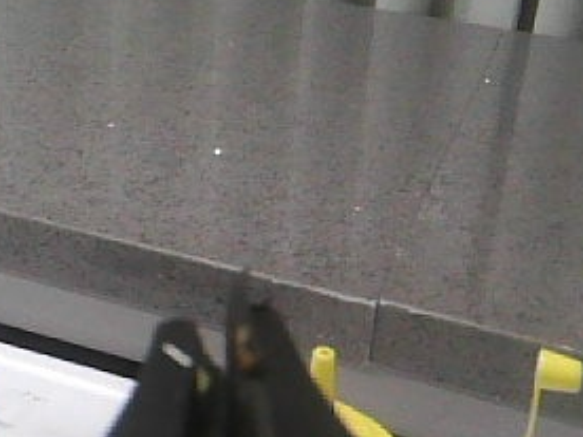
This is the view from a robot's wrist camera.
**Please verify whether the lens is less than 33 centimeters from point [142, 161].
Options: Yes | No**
No

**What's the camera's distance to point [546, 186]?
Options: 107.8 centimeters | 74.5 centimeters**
74.5 centimeters

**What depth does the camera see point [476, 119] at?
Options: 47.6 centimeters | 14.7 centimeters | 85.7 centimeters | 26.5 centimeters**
85.7 centimeters

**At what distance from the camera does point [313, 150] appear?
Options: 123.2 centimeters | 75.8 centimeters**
75.8 centimeters

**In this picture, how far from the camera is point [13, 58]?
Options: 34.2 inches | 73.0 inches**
34.2 inches

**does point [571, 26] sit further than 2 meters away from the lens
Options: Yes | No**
No

